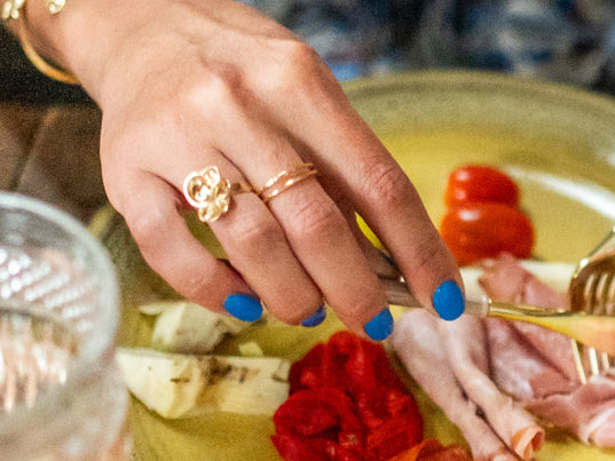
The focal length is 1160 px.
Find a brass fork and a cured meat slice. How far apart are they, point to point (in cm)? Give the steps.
Brass fork: at (609, 255), depth ≈ 50.3 cm
Cured meat slice: at (485, 388), depth ≈ 44.9 cm
Difference in the image plane ≈ 7.8 cm
Depth difference = 50.3 − 44.9 = 5.4 cm
Distance = √(difference in the image plane² + depth difference²) = √(7.8² + 5.4²) = 9.5 cm
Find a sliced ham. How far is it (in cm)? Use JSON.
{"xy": [451, 395], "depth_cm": 44.4}
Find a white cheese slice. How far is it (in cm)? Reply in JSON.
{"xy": [204, 382], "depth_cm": 43.6}
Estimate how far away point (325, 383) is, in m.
0.434
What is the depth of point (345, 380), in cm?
43.6
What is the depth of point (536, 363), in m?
0.464
